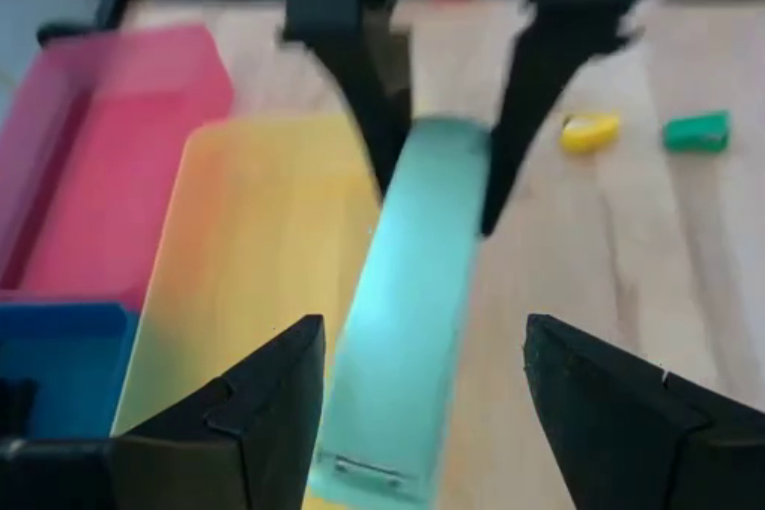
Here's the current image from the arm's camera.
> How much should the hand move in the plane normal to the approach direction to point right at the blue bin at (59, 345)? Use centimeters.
26.4 cm left / 15.2 cm down
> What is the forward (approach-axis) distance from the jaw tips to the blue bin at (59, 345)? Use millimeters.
About 239 mm
